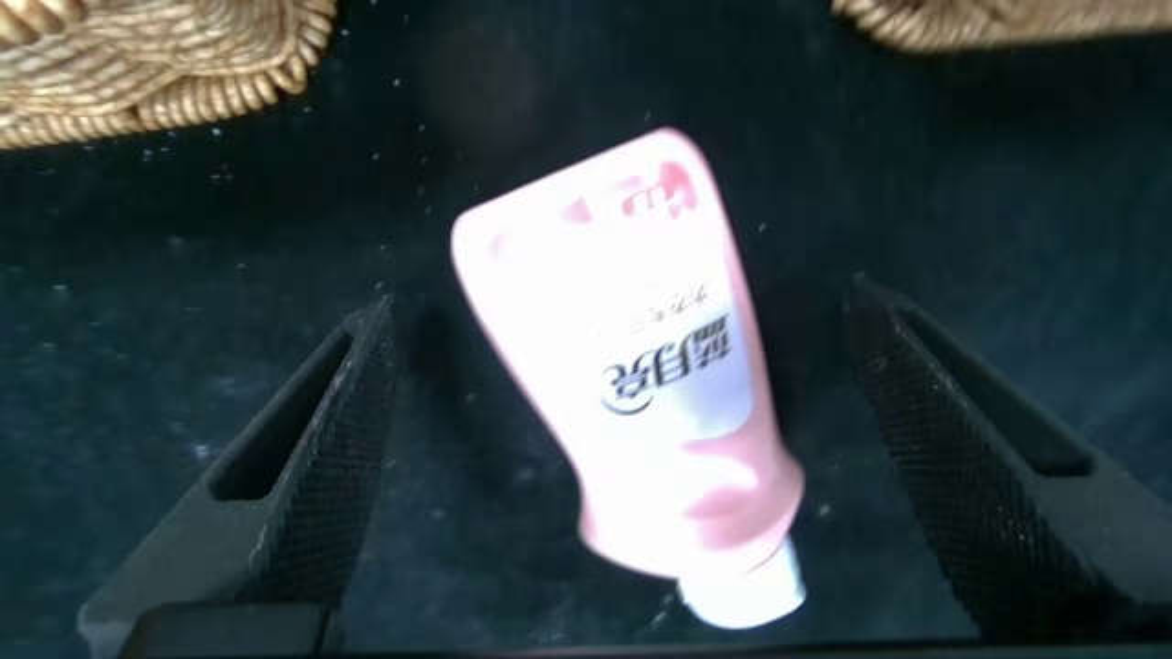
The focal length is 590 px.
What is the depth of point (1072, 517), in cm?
6.8
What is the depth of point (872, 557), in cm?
16.5
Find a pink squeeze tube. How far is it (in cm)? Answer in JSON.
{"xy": [596, 257], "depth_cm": 11.1}
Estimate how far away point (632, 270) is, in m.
0.112
